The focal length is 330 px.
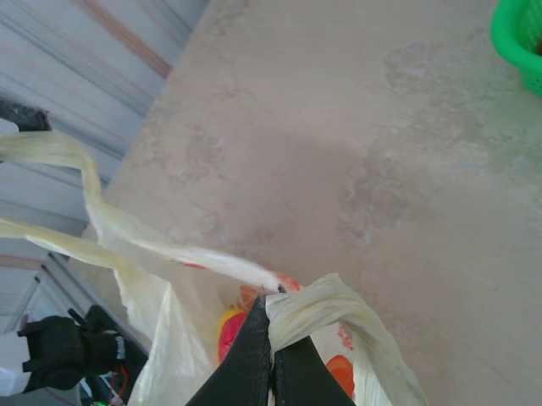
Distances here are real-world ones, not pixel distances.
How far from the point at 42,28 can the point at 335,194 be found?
591 mm

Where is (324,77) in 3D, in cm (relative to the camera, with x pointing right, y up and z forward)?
(8.8, 19.5, 52.5)

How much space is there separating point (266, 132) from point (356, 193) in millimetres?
189

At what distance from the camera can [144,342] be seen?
21.23 inches

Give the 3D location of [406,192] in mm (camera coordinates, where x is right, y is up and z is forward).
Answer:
(171, 11, 412)

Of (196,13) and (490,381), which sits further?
(196,13)

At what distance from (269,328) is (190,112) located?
2.071 feet

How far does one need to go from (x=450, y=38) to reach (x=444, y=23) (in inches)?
1.12

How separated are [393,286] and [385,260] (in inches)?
1.20

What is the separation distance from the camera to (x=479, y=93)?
1.333 feet

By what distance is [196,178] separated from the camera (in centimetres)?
59.0

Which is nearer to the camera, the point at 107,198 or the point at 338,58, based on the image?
the point at 338,58

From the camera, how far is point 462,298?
1.155 feet

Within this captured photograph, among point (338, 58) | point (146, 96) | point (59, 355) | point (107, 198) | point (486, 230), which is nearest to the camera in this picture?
point (486, 230)

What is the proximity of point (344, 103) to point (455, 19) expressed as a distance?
182 millimetres

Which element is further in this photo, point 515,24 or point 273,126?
point 273,126

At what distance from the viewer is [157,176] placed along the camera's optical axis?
64.2cm

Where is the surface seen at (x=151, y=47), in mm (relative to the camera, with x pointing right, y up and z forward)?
(-266, 346, 748)

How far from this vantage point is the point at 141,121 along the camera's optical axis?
0.794 metres

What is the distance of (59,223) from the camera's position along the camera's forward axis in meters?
0.733

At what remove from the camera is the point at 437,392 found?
0.338 meters

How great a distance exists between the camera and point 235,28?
0.666m

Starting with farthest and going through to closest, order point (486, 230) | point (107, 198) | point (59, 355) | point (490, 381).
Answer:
point (107, 198) → point (59, 355) → point (486, 230) → point (490, 381)
